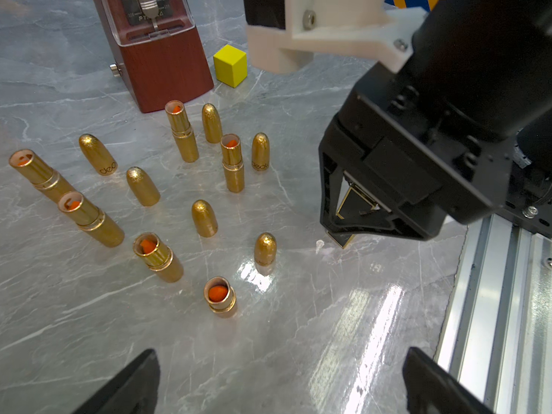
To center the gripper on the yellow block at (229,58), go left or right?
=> Left.
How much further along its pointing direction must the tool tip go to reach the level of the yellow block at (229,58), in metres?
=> Approx. 0.289 m.
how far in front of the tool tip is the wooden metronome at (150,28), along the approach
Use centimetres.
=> Approx. 23.8 cm.
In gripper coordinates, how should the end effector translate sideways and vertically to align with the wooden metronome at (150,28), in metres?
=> 0.131 m left, then 0.133 m up.
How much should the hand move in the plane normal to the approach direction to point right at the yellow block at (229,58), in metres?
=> 0.064 m left, then 0.113 m up.
